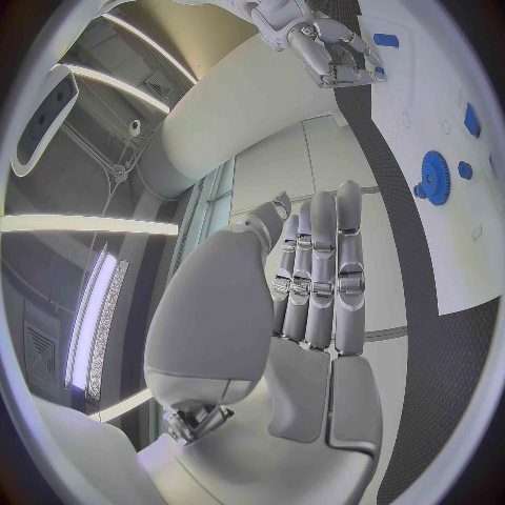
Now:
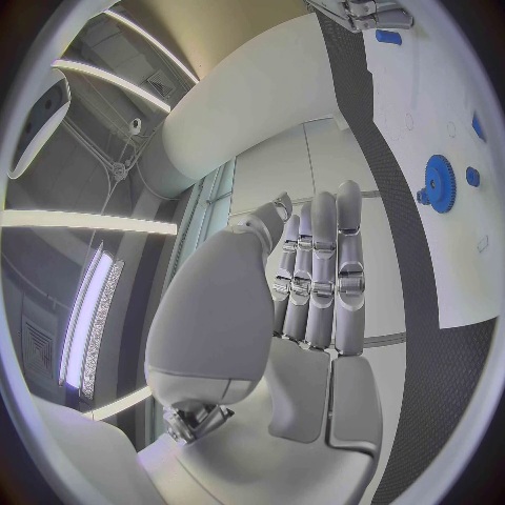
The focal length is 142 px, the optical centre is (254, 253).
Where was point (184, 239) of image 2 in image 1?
[185, 239]
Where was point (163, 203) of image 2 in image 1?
[164, 204]
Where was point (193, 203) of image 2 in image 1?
[193, 203]
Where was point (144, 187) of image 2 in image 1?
[144, 189]
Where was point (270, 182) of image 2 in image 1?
[270, 180]
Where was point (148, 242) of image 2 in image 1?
[149, 243]
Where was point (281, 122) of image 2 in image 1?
[280, 121]
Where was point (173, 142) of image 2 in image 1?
[172, 143]
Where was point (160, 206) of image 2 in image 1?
[161, 207]
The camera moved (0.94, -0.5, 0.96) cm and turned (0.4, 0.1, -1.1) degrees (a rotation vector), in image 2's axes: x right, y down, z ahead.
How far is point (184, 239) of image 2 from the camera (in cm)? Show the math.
Match in image 1: (185, 239)
Lens distortion: too large to triangulate
Depth by eye ≈ 157.5 cm
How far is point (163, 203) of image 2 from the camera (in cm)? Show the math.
Match in image 1: (164, 204)
Lens distortion: too large to triangulate
Depth by eye ≈ 174.6 cm
